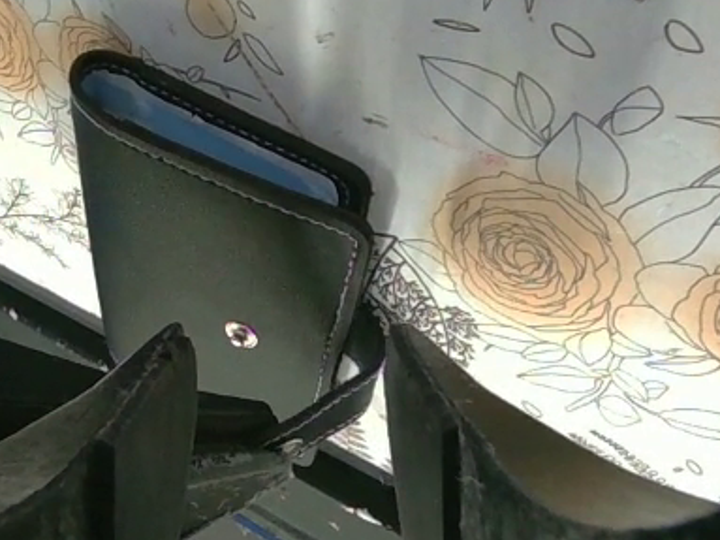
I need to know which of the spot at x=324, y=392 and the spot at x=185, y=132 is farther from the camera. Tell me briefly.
The spot at x=324, y=392 is further away.
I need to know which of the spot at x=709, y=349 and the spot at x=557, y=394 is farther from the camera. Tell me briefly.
The spot at x=557, y=394 is further away.
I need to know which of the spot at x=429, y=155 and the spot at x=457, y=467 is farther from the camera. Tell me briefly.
The spot at x=429, y=155 is further away.
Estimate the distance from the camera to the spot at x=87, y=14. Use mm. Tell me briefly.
175 mm or so.
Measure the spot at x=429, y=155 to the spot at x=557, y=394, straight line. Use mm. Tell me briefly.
~63 mm
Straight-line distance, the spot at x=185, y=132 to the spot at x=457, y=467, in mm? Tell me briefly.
Around 108 mm, point to point.
